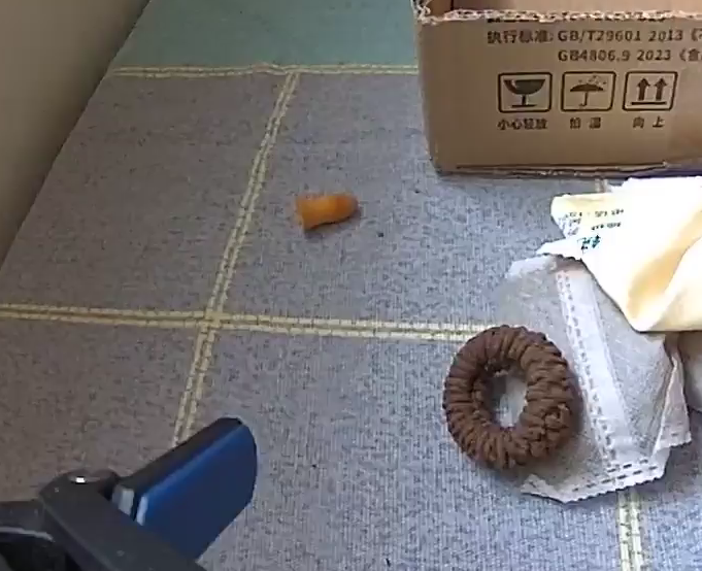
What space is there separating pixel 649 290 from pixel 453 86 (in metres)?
0.109

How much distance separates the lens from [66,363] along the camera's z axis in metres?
0.284

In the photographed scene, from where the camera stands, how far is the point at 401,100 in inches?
13.85

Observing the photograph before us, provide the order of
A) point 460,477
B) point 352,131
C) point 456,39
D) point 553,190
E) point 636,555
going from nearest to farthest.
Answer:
point 636,555, point 460,477, point 456,39, point 553,190, point 352,131

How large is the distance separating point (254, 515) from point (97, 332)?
0.103m

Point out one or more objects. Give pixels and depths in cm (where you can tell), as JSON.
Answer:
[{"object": "grey mask", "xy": [610, 378], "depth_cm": 22.2}, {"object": "brown scrunchie", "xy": [512, 396]}]

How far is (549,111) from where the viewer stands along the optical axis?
282 millimetres

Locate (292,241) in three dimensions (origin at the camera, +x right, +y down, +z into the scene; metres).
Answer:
(-0.024, -0.017, 0.305)

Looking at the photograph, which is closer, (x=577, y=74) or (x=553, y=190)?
(x=577, y=74)

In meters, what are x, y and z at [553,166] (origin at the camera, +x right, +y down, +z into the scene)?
(0.082, -0.049, 0.303)

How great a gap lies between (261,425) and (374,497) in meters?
0.047

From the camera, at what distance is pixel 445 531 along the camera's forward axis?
0.222 metres

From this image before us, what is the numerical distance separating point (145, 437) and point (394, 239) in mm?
121

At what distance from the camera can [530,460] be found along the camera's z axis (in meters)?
0.223

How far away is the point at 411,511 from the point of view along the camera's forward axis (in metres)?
0.229

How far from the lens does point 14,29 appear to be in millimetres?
336

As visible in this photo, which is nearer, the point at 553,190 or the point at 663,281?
the point at 663,281

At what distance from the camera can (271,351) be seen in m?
0.274
